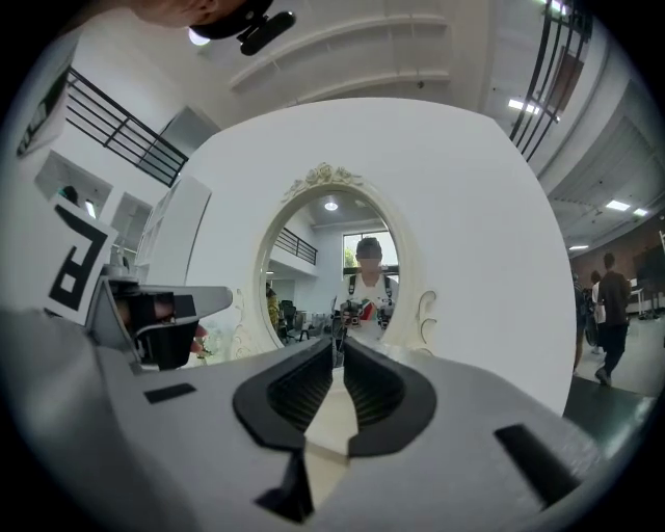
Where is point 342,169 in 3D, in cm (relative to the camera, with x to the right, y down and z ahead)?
(3.1, -30.8, 47.2)

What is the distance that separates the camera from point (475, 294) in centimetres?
30.0

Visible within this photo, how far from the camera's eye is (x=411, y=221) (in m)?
0.389

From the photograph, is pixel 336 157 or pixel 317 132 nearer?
pixel 336 157

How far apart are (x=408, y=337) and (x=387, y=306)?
0.302ft

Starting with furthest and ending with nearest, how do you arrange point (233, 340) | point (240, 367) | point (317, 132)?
1. point (317, 132)
2. point (233, 340)
3. point (240, 367)

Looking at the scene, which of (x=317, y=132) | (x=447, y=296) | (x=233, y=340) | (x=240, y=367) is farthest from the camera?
(x=317, y=132)

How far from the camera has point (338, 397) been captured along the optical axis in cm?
33.2

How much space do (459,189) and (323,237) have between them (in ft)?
1.524

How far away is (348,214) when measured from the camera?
1.629 feet

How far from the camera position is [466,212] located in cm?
35.5

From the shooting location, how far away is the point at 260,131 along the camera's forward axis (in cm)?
87.9

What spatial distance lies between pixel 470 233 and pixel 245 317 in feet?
2.419

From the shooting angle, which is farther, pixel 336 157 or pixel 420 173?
pixel 336 157

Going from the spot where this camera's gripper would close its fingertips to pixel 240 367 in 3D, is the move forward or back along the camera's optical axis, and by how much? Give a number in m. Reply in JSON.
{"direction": "back", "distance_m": 0.043}

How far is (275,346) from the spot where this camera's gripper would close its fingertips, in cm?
43.3

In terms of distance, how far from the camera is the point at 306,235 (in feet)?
1.781

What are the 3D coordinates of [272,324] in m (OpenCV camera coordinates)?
(-0.202, 0.207, 0.488)

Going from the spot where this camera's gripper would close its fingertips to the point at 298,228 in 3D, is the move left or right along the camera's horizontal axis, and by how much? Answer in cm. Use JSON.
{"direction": "left", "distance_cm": 11.8}

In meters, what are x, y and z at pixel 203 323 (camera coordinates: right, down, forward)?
(-0.532, 0.248, 0.511)

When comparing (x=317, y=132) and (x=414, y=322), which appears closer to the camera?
(x=414, y=322)

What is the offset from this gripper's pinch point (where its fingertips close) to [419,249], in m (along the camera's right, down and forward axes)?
(0.221, -0.086, 0.253)

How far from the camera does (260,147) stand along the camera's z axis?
793 millimetres

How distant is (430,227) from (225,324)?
763 millimetres

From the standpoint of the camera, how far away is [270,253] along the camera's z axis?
56.6cm

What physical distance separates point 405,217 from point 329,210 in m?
0.252

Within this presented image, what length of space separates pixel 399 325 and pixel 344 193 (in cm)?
42.9
